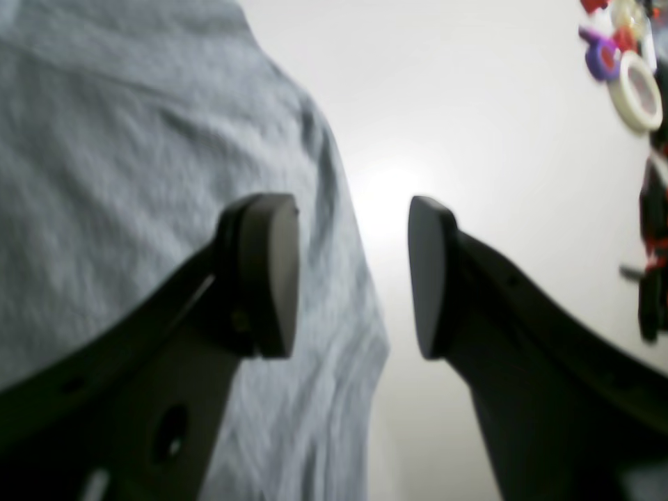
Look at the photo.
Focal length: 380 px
(1) Locate the shirt with one point.
Solution: x=81, y=153
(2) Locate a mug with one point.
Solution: Mug not found.
(3) Give me the depth of the spot at pixel x=319, y=378. Report lengths in inches. A rough figure will do. Write numbers in words.
Solution: Nine inches.
(4) Give the depth of the spot at pixel x=372, y=463 relative to the camera. Report lengths in inches. A rough figure will do. Write numbers in words.
Solution: Nine inches.
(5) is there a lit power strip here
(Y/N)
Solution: N.
